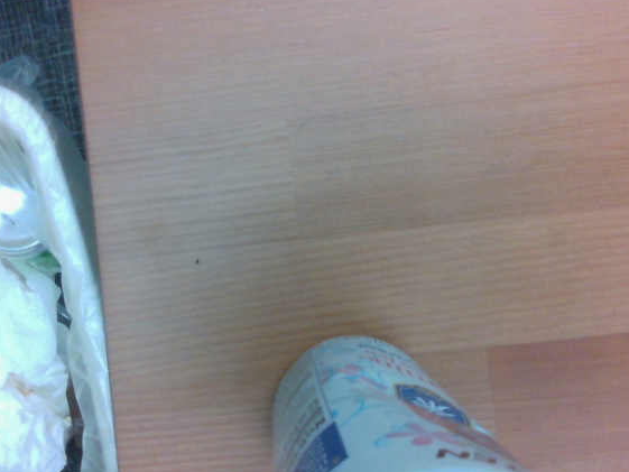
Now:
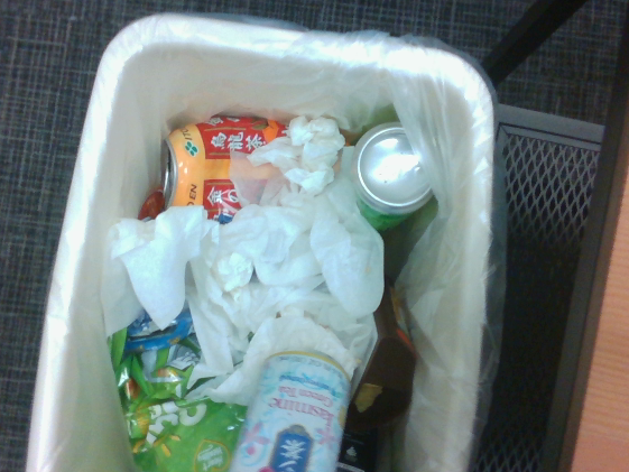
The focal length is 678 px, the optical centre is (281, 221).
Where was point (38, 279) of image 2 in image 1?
out of view
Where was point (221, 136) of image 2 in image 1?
out of view
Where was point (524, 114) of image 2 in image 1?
hidden
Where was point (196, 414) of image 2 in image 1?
out of view
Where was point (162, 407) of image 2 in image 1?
out of view
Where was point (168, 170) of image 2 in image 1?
out of view
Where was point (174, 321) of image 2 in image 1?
out of view
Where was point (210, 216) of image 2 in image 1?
out of view
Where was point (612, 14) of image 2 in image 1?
out of view
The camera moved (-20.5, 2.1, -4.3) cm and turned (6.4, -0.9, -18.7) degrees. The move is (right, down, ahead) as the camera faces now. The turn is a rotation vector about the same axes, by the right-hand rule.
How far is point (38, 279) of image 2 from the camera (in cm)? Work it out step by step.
Same point in image 1: out of view, so can't triangulate
Depth by eye ≈ 75.7 cm
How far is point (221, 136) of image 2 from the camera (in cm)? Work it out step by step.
Same point in image 1: out of view, so can't triangulate
Depth by eye ≈ 47.4 cm
